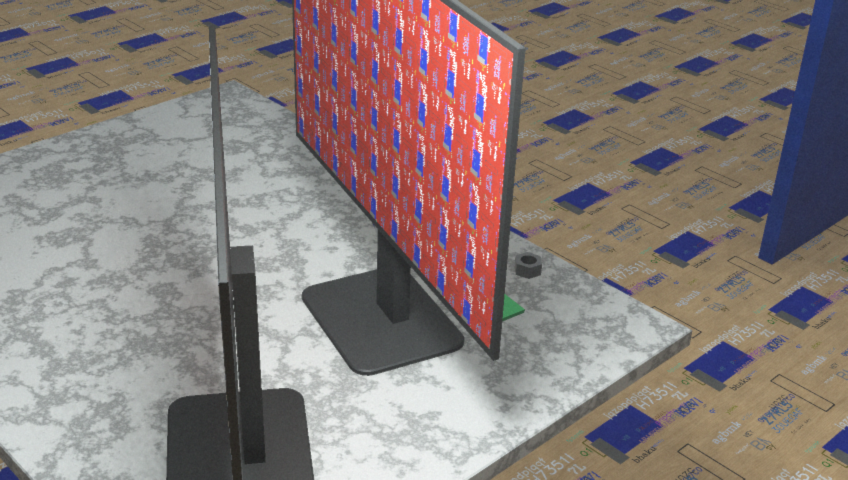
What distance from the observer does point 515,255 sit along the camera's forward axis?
1.785 m

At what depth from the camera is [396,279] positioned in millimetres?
1567

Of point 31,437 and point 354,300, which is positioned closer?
point 31,437

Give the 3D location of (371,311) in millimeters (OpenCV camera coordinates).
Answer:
(-74, 101, 1628)

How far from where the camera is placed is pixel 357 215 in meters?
1.872

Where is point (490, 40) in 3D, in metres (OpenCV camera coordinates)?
(0.067, -0.201, 1.159)

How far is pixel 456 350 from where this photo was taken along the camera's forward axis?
156.9cm

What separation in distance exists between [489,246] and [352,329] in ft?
1.279

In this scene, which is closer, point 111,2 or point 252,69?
point 252,69

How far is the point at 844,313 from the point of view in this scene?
293.3cm

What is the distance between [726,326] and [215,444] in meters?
1.793

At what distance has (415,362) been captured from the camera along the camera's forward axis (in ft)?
5.066

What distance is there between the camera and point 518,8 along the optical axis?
4.713 m

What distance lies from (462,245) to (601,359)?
1.156 ft

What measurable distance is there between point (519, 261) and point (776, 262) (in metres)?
1.617

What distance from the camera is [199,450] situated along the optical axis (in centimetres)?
137.5

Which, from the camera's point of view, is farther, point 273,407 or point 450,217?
point 273,407
